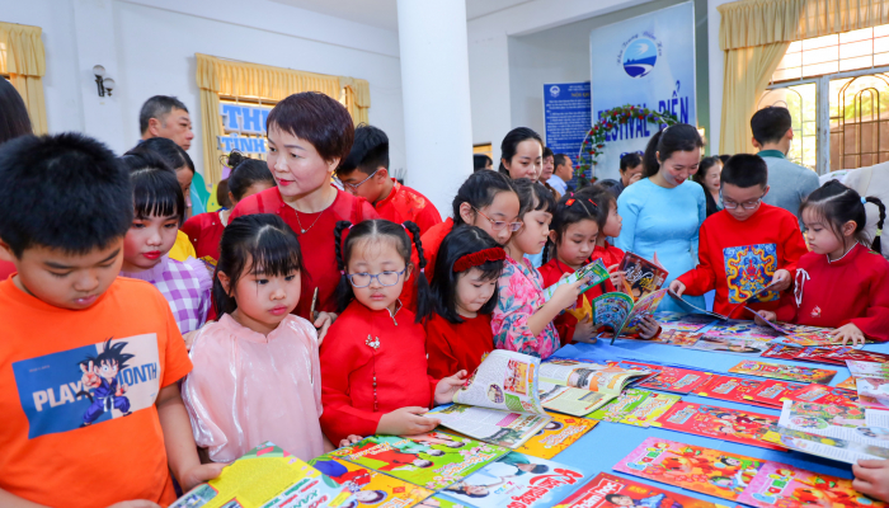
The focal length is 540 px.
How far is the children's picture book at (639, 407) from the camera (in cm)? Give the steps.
Opposite edges: (586, 416), (680, 396)
True size ~ 25.8 cm
Size in the image = sqrt((680 - 586)**2 + (416 - 396)**2) = 96 px
Depth = focal length * true size / size in the image = 540 * 25.8 / 96 = 145.1 cm
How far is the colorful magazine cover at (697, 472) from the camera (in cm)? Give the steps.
Opposite edges: (626, 455), (750, 481)
True size ~ 26.4 cm
Size in the image = sqrt((750 - 626)**2 + (481 - 455)**2) = 127 px
Depth = focal length * true size / size in the image = 540 * 26.4 / 127 = 112.3 cm
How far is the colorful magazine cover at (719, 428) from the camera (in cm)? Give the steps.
Opposite edges: (653, 423), (785, 447)
True size ~ 33.5 cm
Size in the image = sqrt((785 - 653)**2 + (447 - 423)**2) = 134 px
Depth = focal length * true size / size in the image = 540 * 33.5 / 134 = 135.0 cm
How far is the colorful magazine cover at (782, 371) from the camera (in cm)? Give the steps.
Opposite edges: (734, 366), (832, 377)
True size ~ 30.7 cm
Size in the image = sqrt((832 - 734)**2 + (377 - 366)**2) = 99 px
Depth = focal length * true size / size in the image = 540 * 30.7 / 99 = 167.5 cm
